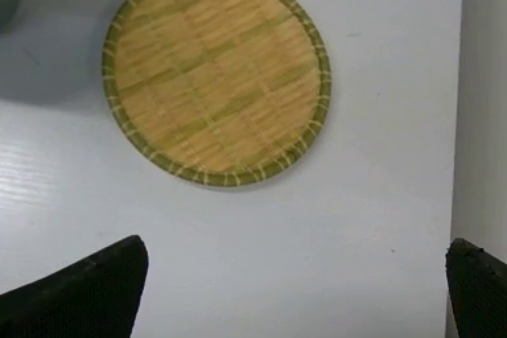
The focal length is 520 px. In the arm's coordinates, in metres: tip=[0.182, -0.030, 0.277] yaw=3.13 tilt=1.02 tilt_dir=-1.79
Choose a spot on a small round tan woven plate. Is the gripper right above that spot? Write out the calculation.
Small round tan woven plate: at (217, 65)
Where the gripper would land: (201, 241)
Error right in the picture ≈ 0.006 m
Error up in the picture ≈ 0.140 m
Picture right, in the arm's axes = (cos(yaw), sin(yaw)) = (cos(3.13), sin(3.13)) = (-1.000, 0.012)
Picture up, in the arm's axes = (-sin(yaw), cos(yaw)) = (-0.012, -1.000)
Move = error right × picture right + error up × picture up = 0.006 × (-1.000, 0.012) + 0.140 × (-0.012, -1.000) = (-0.008, -0.140) m
New position = tip + move = (0.182, -0.030) + (-0.008, -0.140) = (0.174, -0.170) m
Distance to move = √((-0.008)² + (-0.140)²) = 0.140 m
Lined up (within 0.02 m)? 0.140 ≥ 0.02, so no
